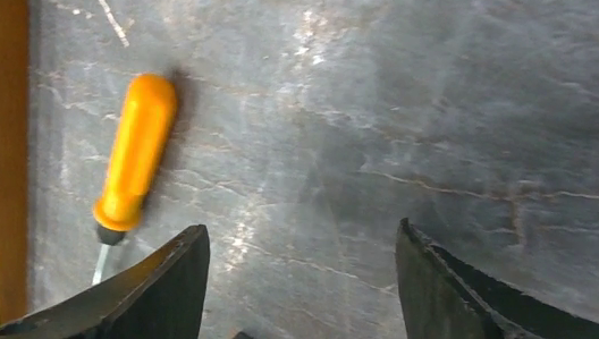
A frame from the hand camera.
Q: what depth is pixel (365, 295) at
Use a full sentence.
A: Measured from the camera, pixel (365, 295) is 0.170 meters away.
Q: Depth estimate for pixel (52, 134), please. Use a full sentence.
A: Pixel (52, 134) is at a depth of 0.233 meters.
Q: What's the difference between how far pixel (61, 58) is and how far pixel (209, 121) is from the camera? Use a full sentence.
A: The depth of pixel (61, 58) exceeds that of pixel (209, 121) by 0.031 meters.
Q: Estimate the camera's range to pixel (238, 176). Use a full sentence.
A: From the lens, pixel (238, 176) is about 0.179 meters away.
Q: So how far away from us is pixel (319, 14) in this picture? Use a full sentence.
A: The photo places pixel (319, 14) at a depth of 0.139 meters.
